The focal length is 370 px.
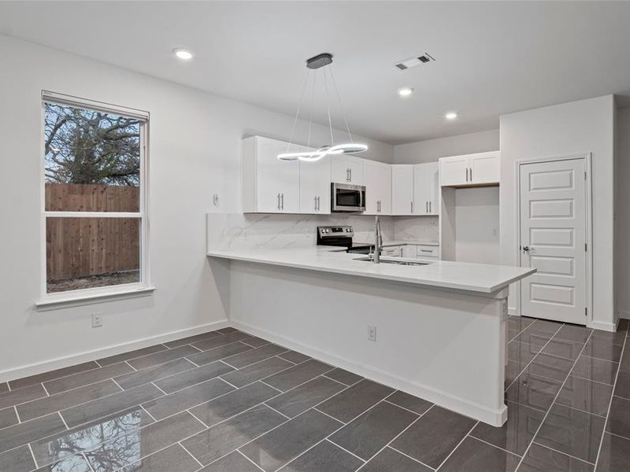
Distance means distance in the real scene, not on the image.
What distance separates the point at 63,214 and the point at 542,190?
16.4 ft

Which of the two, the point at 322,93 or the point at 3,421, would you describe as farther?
the point at 322,93

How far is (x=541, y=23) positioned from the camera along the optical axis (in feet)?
8.21

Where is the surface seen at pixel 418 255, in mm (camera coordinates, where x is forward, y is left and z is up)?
(5987, -1705, -318)

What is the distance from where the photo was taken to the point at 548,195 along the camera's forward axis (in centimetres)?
431

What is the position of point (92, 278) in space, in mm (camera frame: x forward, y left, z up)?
(3403, 1995, -379)

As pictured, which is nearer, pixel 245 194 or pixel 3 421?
pixel 3 421

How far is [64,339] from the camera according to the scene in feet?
10.4

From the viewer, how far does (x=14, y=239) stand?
2.91 meters

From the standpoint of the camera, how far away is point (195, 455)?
1930 mm

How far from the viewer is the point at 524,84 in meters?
3.59

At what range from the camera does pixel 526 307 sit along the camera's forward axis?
452 centimetres

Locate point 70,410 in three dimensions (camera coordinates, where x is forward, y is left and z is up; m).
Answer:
(2.44, 1.57, -1.12)

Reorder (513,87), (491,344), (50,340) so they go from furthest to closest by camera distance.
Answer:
(513,87), (50,340), (491,344)

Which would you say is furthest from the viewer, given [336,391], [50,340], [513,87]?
[513,87]

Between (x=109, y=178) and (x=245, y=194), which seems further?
(x=245, y=194)

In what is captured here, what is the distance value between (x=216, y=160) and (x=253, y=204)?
24.5 inches

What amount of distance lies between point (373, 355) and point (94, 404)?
1.93m

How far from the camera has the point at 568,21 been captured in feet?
8.09

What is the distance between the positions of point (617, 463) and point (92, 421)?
290 cm

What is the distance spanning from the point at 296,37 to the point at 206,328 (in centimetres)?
302

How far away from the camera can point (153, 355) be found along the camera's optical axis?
11.2 ft

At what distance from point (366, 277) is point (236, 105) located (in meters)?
2.75
